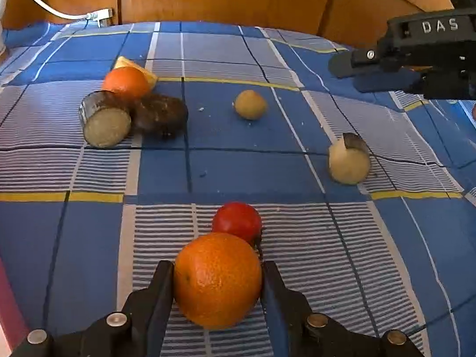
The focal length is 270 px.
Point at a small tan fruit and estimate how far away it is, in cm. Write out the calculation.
Pixel: (250, 104)
Endpoints: (238, 94), (261, 117)
Apparent size = √((261 - 238)² + (117 - 94)²) = 33 px
Physical size ≈ 2.8 cm
Distance from the camera = focal length · physical size / apparent size = 270 · 2.8 / 33 = 22.9 cm
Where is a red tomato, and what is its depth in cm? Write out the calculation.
Pixel: (238, 220)
Endpoints: (216, 212), (262, 231)
Apparent size = √((262 - 216)² + (231 - 212)²) = 50 px
Physical size ≈ 2.6 cm
Distance from the camera = focal length · physical size / apparent size = 270 · 2.6 / 50 = 14.0 cm
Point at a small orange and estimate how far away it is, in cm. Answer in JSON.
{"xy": [125, 83], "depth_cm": 18.9}
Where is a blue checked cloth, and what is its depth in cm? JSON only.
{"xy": [240, 171], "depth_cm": 18.7}
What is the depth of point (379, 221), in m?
0.17
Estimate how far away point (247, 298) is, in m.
0.10
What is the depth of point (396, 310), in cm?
12.9
